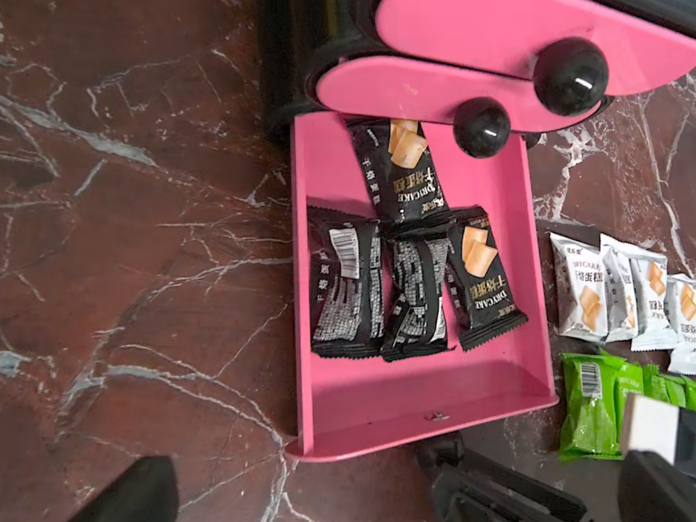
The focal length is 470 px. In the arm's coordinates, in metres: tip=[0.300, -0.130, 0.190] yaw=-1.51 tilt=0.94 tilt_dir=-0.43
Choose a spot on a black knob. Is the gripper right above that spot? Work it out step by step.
Black knob: pixel (572, 64)
Where the gripper would land: (206, 414)
Gap right in the image ≈ 0.093 m
Gap up in the image ≈ 0.131 m
Image right, in the arm's axes = (cos(yaw), sin(yaw)) = (cos(-1.51), sin(-1.51)) = (0.061, -0.998)
Image up, in the arm's axes = (-sin(yaw), cos(yaw)) = (0.998, 0.061)
Move = gap right × image right + gap up × image up = 0.093 × (0.061, -0.998) + 0.131 × (0.998, 0.061) = (0.136, -0.085) m
Target = tip + move = (0.300, -0.130) + (0.136, -0.085) = (0.436, -0.215) m
Distance to move = √(0.136² + (-0.085)²) = 0.160 m
Lined up (within 0.02 m)? 0.160 ≥ 0.02, so no
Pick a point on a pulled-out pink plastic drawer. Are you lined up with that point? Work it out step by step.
Pulled-out pink plastic drawer: pixel (372, 405)
Where the gripper would land: (206, 414)
Gap right in the image ≈ 0.090 m
Gap up in the image ≈ 0.003 m
Image right, in the arm's axes = (cos(yaw), sin(yaw)) = (cos(-1.51), sin(-1.51)) = (0.061, -0.998)
Image up, in the arm's axes = (-sin(yaw), cos(yaw)) = (0.998, 0.061)
Move = gap right × image right + gap up × image up = 0.090 × (0.061, -0.998) + 0.003 × (0.998, 0.061) = (0.008, -0.090) m
Target = tip + move = (0.300, -0.130) + (0.008, -0.090) = (0.308, -0.220) m
Distance to move = √(0.008² + (-0.090)²) = 0.090 m
Lined up (within 0.02 m)? 0.090 ≥ 0.02, so no
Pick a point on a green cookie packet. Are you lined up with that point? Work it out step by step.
Green cookie packet: pixel (604, 378)
Where the gripper would land: (206, 414)
Gap right in the image ≈ 0.275 m
Gap up in the image ≈ 0.015 m
Image right, in the arm's axes = (cos(yaw), sin(yaw)) = (cos(-1.51), sin(-1.51)) = (0.061, -0.998)
Image up, in the arm's axes = (-sin(yaw), cos(yaw)) = (0.998, 0.061)
Move = gap right × image right + gap up × image up = 0.275 × (0.061, -0.998) + 0.015 × (0.998, 0.061) = (0.032, -0.274) m
Target = tip + move = (0.300, -0.130) + (0.032, -0.274) = (0.332, -0.404) m
Distance to move = √(0.032² + (-0.274)²) = 0.276 m
Lined up (within 0.02 m)? 0.276 ≥ 0.02, so no
